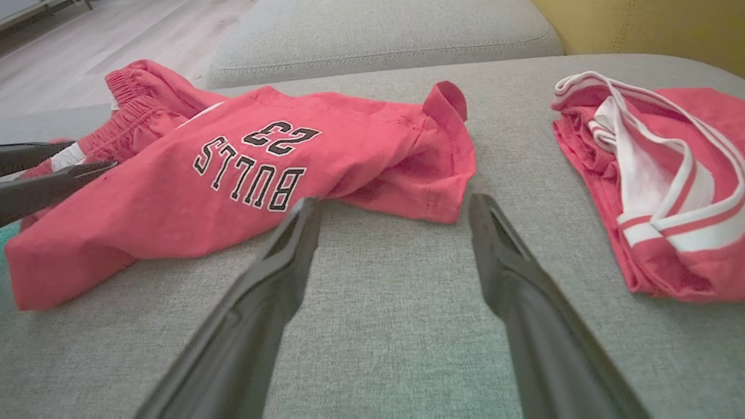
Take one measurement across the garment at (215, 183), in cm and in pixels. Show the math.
Real span ≈ 22.8 cm
Opposite edges: (35, 221), (467, 130)
Span in pixels = √((467 − 35)² + (221 − 130)²) = 441 px
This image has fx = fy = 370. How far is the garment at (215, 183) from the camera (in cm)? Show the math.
Distance = focal length × real span / span in pixels = 370 × 22.8 / 441 = 19.1 cm
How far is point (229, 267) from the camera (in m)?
0.195
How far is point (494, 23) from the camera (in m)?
0.546
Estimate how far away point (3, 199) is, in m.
0.177
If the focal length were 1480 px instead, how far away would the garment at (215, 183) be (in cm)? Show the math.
Distance = focal length × real span / span in pixels = 1480 × 22.8 / 441 = 76.5 cm
